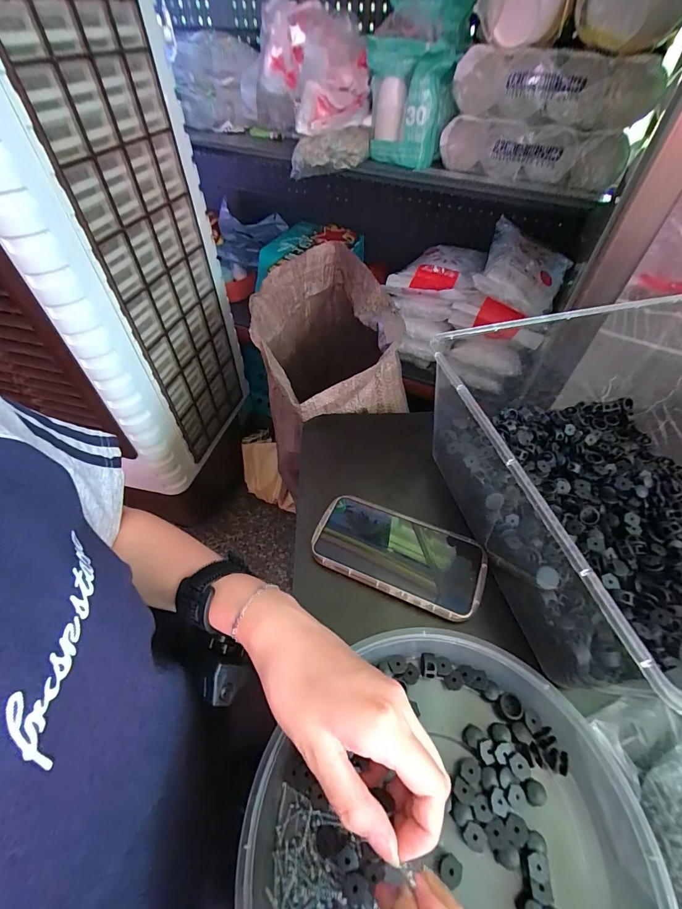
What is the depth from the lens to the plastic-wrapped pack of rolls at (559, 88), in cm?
52.8
